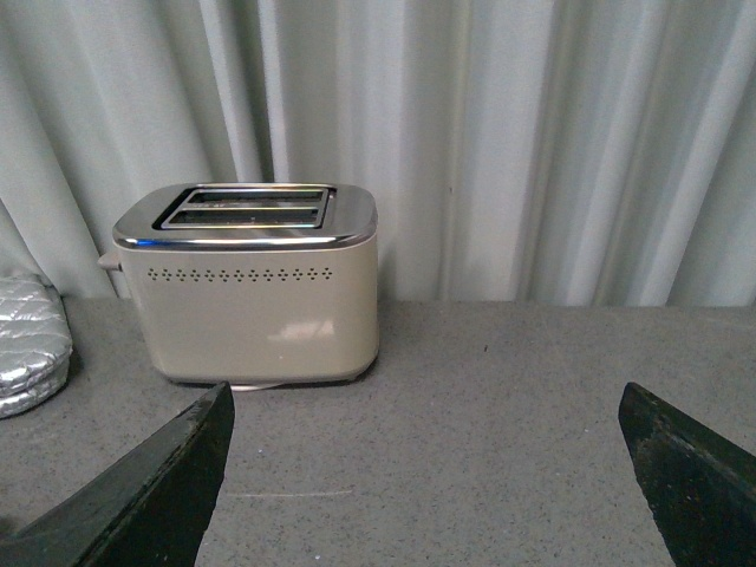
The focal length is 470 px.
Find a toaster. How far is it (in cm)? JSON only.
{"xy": [253, 278], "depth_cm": 43.1}
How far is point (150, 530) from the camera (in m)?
0.069
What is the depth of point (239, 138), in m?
0.572
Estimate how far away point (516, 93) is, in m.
0.527
